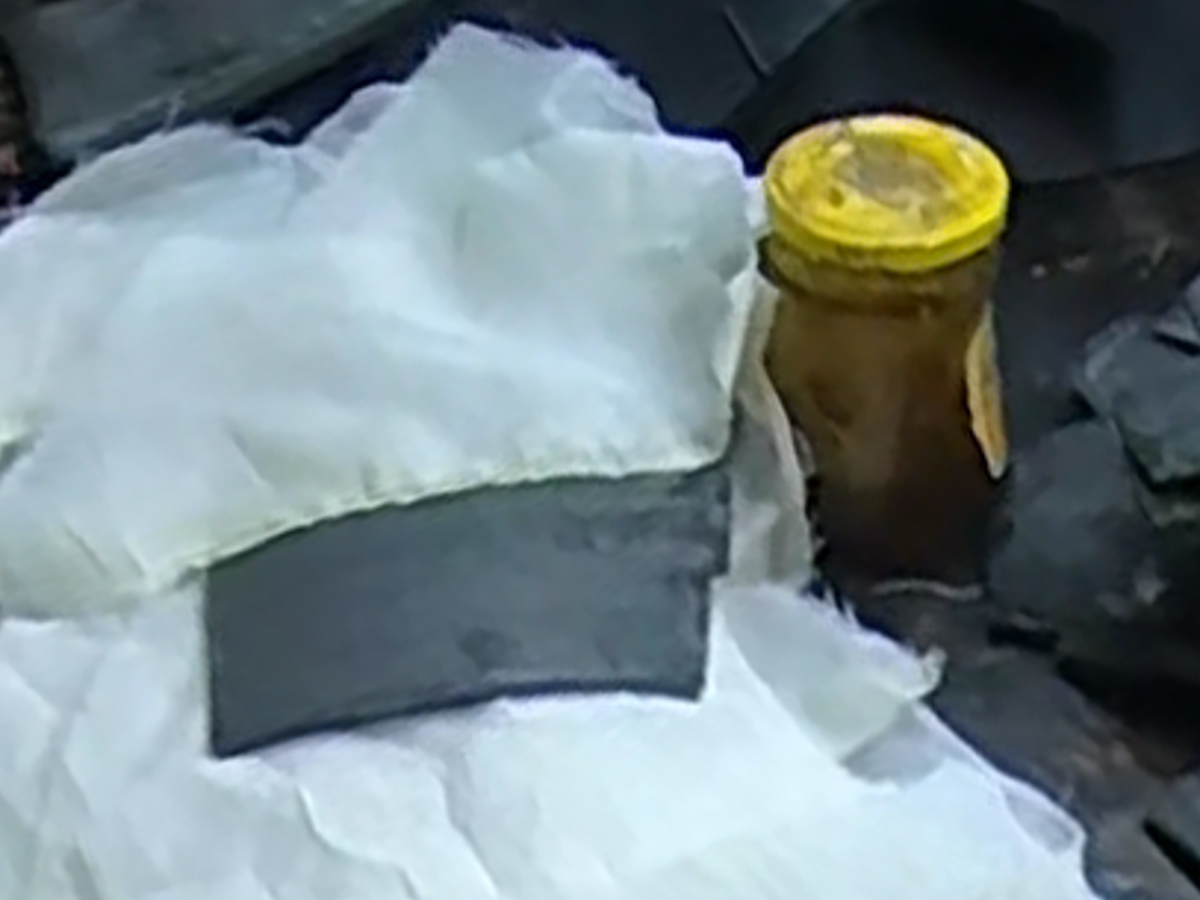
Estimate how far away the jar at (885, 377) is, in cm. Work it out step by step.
Endpoints: (885, 112), (883, 579)
Actual span ≈ 12.0 cm
Span in pixels = √((885 − 883)² + (579 − 112)²) = 467 px
Focal length ≈ 2230 px
Distance from the camera = focal length × actual span ÷ span in pixels = 2230 × 12.0 ÷ 467 = 57.3 cm
